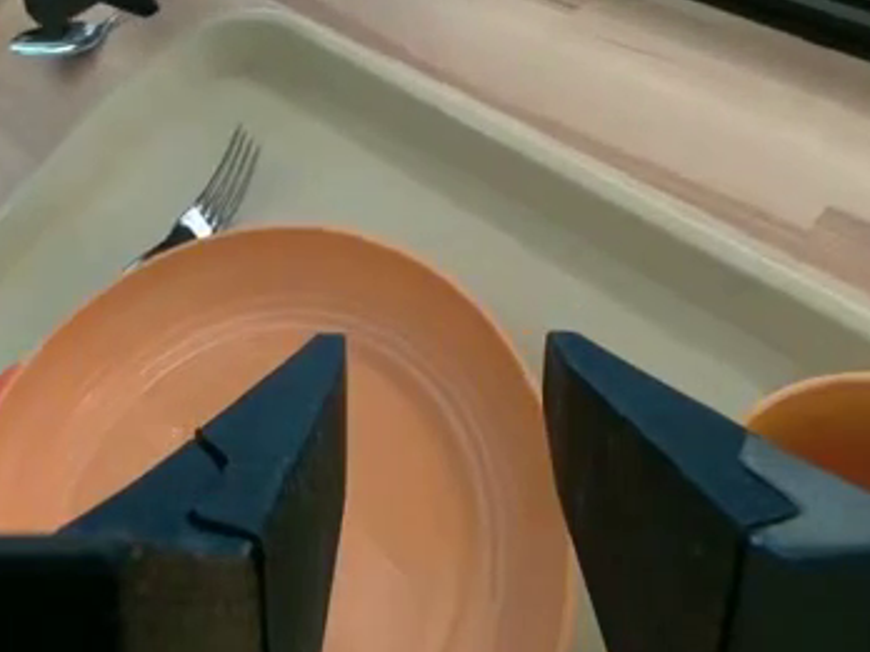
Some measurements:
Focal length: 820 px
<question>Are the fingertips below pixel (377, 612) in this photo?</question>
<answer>no</answer>
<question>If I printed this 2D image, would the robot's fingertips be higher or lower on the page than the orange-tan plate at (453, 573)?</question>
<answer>higher</answer>
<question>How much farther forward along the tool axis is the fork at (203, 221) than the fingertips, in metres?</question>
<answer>0.267</answer>
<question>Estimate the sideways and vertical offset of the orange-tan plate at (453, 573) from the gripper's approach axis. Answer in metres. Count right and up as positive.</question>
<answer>0.016, -0.161</answer>
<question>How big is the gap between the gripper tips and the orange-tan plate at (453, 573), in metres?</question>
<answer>0.208</answer>
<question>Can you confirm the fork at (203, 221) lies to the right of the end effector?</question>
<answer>no</answer>
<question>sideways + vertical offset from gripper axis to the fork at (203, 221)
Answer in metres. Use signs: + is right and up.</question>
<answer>-0.094, -0.077</answer>
